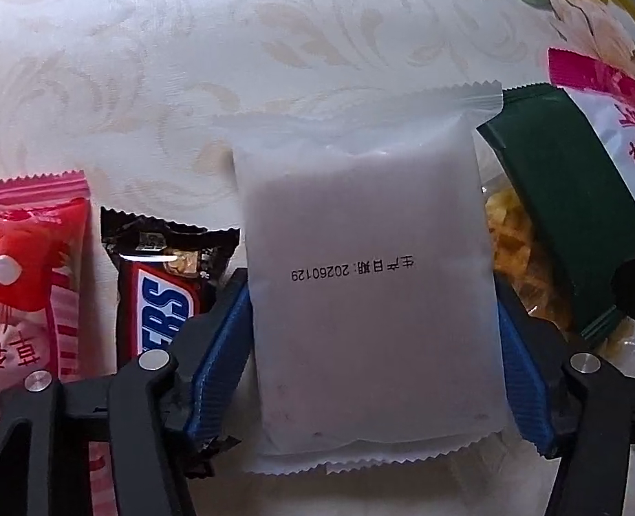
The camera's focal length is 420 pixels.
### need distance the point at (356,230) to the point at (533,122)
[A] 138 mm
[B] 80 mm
B

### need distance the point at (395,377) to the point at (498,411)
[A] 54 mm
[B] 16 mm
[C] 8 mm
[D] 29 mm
D

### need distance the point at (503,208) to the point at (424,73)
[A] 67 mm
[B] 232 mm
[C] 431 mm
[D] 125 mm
A

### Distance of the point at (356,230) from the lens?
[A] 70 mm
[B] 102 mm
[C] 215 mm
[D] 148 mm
B

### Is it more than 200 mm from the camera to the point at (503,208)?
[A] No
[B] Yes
A

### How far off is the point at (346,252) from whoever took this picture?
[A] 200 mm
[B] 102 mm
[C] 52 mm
B

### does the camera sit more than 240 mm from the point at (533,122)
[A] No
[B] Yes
A

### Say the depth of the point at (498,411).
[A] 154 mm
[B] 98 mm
B

